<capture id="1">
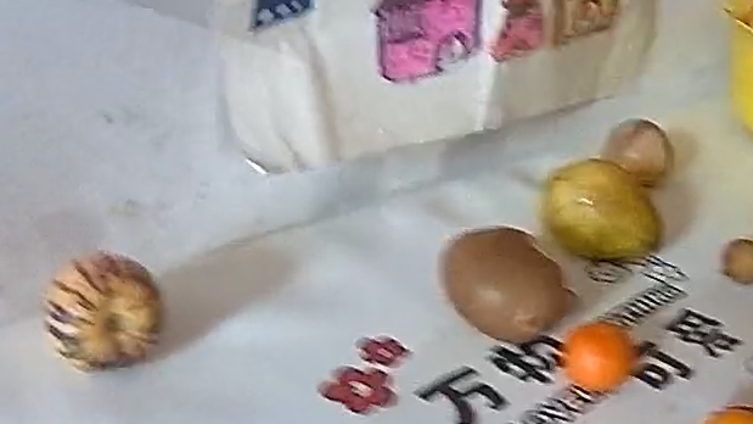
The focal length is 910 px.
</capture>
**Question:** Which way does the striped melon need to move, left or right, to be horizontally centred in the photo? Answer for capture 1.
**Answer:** right

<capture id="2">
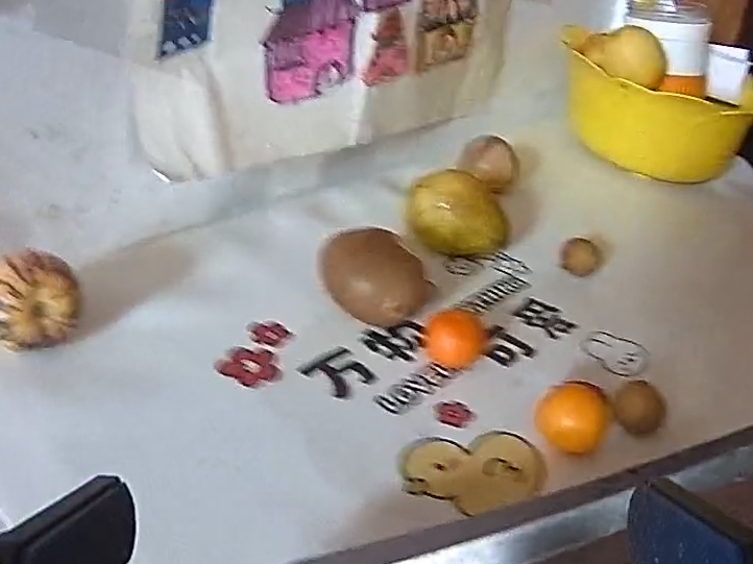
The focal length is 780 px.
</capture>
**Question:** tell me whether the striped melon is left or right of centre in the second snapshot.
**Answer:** left

